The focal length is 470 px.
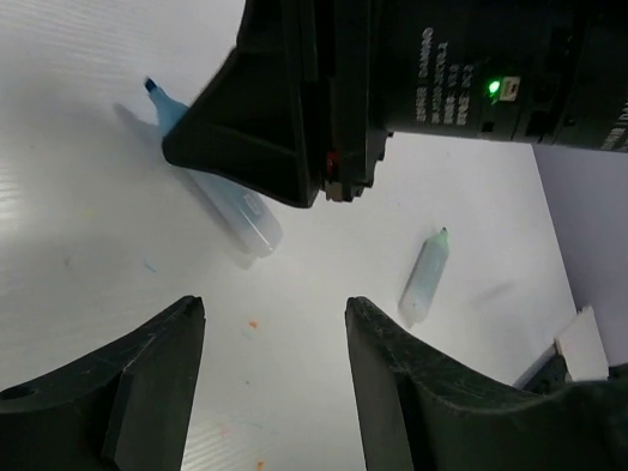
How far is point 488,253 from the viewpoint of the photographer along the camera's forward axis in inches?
19.41

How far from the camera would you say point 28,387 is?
0.246ft

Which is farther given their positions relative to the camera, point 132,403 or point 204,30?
point 204,30

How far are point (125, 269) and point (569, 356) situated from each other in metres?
0.585

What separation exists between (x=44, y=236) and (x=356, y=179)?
12.3cm

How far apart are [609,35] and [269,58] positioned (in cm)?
9.8

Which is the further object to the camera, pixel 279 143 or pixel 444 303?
pixel 444 303

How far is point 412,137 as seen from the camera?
42.3 cm

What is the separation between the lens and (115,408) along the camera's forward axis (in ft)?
0.247

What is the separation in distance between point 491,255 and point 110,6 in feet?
1.361

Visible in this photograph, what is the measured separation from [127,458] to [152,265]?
0.140 m

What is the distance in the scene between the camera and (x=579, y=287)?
2.381ft

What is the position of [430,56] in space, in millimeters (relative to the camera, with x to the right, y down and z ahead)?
(34, -52, 140)

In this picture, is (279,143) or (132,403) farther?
(279,143)

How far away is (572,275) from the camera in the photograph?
2.392 ft

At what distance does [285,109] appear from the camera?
0.563 ft

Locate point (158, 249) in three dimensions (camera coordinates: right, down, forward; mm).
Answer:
(-72, 7, 215)

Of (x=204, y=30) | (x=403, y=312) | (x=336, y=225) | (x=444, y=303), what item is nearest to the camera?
(x=204, y=30)

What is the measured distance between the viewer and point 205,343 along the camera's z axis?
22.2 cm

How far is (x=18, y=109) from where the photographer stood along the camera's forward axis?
0.182 meters

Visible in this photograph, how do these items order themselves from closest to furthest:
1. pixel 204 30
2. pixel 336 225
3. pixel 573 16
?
pixel 573 16, pixel 204 30, pixel 336 225

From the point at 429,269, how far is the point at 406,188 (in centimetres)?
7.1

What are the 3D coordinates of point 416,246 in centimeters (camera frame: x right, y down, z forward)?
(8.3, 0.9, 38.6)
